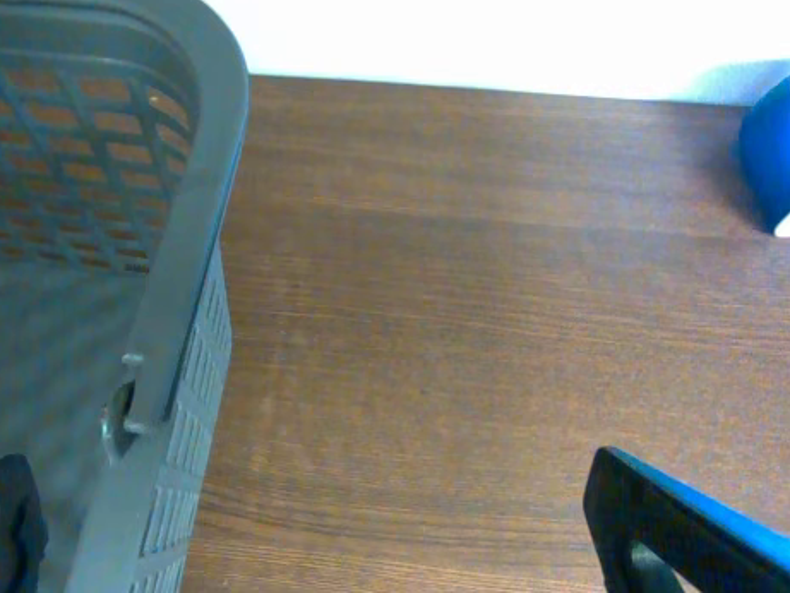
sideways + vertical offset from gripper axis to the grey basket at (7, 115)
left: 165 millimetres; up: 24 millimetres

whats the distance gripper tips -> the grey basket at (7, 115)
288 millimetres

